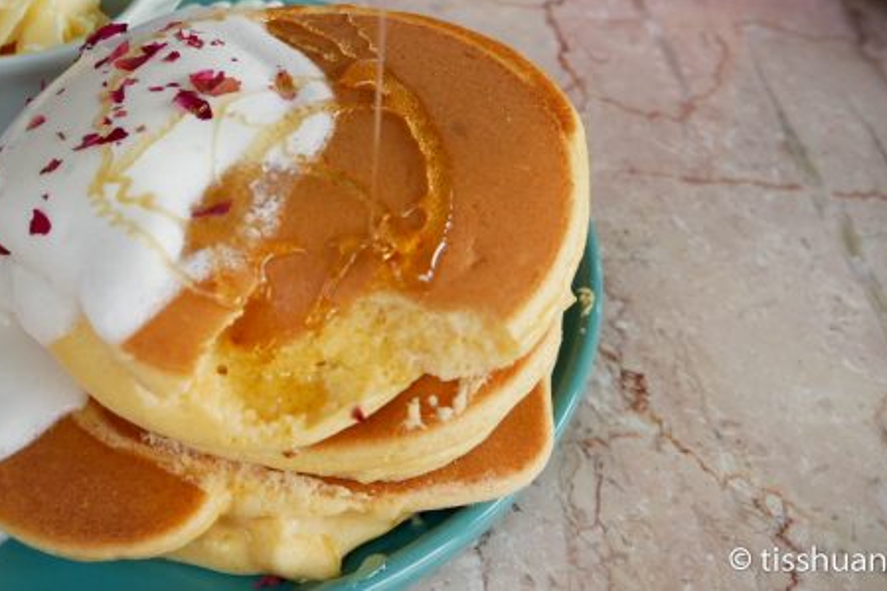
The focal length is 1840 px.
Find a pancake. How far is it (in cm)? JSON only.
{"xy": [228, 497], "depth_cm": 35.8}
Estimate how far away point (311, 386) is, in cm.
35.4
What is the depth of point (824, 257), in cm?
45.3
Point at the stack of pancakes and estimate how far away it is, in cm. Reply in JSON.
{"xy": [330, 323], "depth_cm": 35.6}
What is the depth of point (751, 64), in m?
0.522
